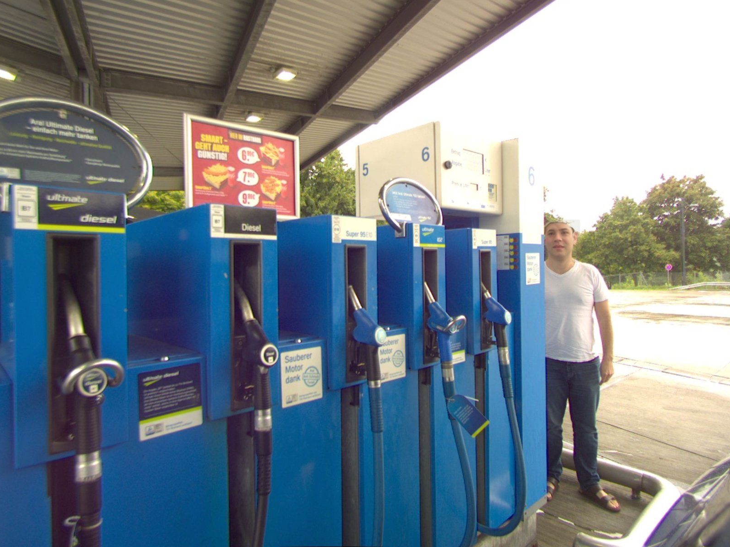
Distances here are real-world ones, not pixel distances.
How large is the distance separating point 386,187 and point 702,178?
65.0 m

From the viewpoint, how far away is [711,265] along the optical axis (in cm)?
5156

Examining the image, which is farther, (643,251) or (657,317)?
(643,251)

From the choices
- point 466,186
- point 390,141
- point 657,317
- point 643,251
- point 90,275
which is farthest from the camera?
point 643,251

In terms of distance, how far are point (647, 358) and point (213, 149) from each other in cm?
868

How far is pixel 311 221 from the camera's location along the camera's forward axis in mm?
1612

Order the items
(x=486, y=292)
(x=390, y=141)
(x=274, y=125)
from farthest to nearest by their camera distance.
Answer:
1. (x=486, y=292)
2. (x=390, y=141)
3. (x=274, y=125)

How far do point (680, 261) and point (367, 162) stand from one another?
6340cm

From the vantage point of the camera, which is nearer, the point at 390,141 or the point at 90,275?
the point at 90,275

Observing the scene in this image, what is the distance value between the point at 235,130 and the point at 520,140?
144 cm

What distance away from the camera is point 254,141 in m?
1.39

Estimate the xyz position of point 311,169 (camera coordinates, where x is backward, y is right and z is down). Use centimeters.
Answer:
(-156, -19, -35)

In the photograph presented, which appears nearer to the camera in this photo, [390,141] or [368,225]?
[368,225]

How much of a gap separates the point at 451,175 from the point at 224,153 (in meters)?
1.06

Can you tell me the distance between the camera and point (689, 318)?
15.3 meters

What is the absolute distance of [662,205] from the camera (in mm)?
53223

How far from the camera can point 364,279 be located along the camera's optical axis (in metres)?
2.00

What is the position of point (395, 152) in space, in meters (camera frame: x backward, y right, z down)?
(-2.06, 0.13, -0.53)

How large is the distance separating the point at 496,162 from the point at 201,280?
1.41m

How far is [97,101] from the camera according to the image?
0.96m

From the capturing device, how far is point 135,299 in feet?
7.09

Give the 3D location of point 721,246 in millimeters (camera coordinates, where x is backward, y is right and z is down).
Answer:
(-50715, 37634, -2777)

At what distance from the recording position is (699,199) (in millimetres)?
49626
